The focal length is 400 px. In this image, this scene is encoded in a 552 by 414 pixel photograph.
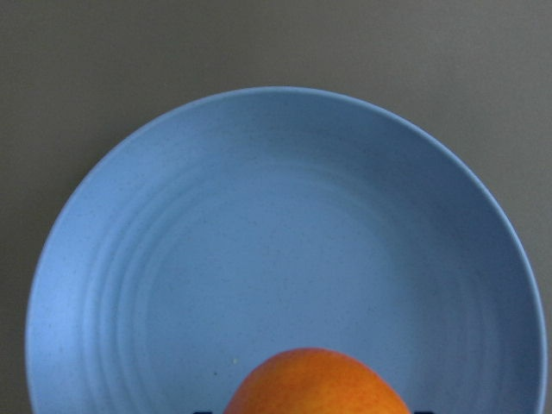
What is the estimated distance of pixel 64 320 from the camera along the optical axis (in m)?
0.189

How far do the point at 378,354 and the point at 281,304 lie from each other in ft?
0.171

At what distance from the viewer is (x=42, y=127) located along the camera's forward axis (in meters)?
0.219

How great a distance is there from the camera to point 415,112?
20.1 centimetres

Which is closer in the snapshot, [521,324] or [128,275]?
[521,324]

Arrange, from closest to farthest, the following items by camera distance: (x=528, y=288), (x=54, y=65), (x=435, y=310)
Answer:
(x=528, y=288) → (x=435, y=310) → (x=54, y=65)

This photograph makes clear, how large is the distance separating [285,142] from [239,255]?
2.41 inches

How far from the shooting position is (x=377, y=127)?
178 mm

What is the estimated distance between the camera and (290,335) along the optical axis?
0.646ft

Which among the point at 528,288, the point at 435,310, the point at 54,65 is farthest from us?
the point at 54,65

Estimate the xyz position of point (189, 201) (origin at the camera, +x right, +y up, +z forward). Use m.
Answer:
(-0.044, 0.002, 0.202)

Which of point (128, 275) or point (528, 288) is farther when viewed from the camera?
point (128, 275)

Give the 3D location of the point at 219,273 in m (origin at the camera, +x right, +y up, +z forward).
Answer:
(-0.029, -0.035, 0.202)

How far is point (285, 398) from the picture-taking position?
12.0 centimetres

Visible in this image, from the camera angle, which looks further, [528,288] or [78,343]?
[78,343]

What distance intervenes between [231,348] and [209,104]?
0.390 feet

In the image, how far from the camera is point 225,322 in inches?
7.91

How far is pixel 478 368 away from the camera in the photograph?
0.598 ft

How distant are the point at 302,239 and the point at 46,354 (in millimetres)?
132

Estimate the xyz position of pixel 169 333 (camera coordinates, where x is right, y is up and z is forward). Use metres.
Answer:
(-0.055, -0.065, 0.204)

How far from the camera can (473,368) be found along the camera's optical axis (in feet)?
0.602

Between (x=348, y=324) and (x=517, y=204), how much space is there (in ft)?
0.331

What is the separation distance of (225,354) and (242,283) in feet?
0.120
